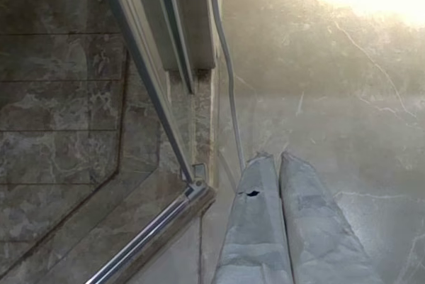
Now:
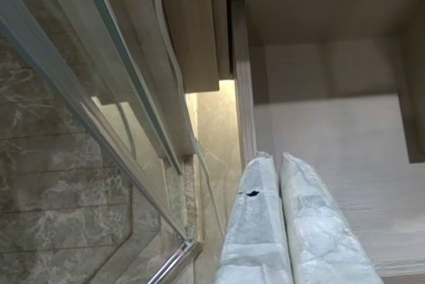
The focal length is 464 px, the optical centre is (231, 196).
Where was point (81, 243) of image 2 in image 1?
[47, 179]
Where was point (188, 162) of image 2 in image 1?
[203, 78]
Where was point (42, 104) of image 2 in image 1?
out of view
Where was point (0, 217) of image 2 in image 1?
out of view
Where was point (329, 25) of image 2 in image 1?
out of view
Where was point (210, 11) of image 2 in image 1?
out of view
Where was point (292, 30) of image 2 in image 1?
out of view
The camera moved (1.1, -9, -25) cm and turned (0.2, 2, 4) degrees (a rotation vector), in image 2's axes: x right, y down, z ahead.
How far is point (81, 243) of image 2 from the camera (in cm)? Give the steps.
In image 1: (47, 179)
Lens distortion: small
Without the rotation = (47, 179) rotated by (-0.2, -2, -4) degrees = (27, 194)
Shift in x = 27 - 81 = -54 px
Pixels from centre = 27 - 231 = -204 px
Depth = (focal length · move right - pixels from centre · move ahead) / shift = (464 · 1.1 - (-204) · (-25)) / (-54) = (510.4 - 5100) / (-54) = -4589.6 / (-54) = 85.0 cm
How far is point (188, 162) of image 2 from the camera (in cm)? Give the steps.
In image 1: (203, 78)
Lens distortion: small
Without the rotation = (203, 78) rotated by (-0.2, -2, -4) degrees = (179, 82)
Shift in y = 82 - 162 = -80 px
Pixels from centre = 82 - 196 = -114 px
Depth = (focal length · move down - pixels from centre · move ahead) / shift = (464 · (-9) - (-114) · (-25)) / (-80) = (-4176 - 2850) / (-80) = -7026 / (-80) = 87.8 cm
